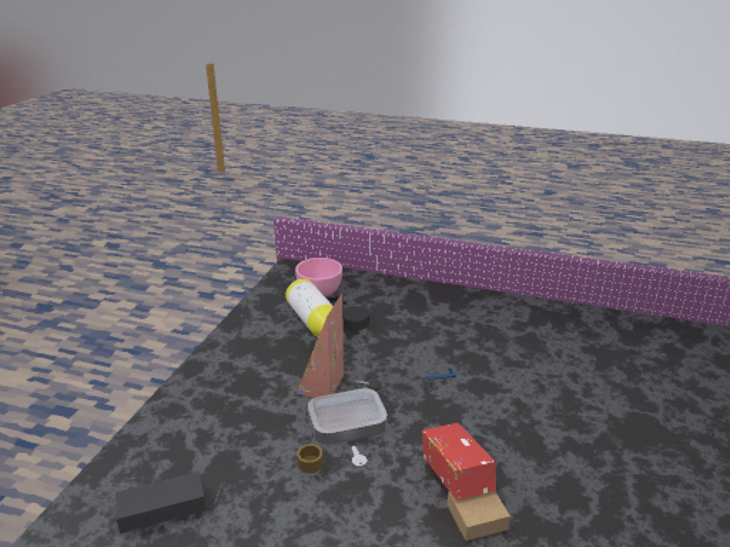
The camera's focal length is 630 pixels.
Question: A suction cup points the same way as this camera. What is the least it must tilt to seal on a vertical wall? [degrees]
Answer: About 29°.

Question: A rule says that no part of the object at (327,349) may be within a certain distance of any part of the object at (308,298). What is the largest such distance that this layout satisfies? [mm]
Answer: About 55 millimetres.

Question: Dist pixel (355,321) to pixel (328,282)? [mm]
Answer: About 139 millimetres.

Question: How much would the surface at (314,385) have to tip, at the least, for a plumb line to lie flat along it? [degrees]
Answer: About 0°.

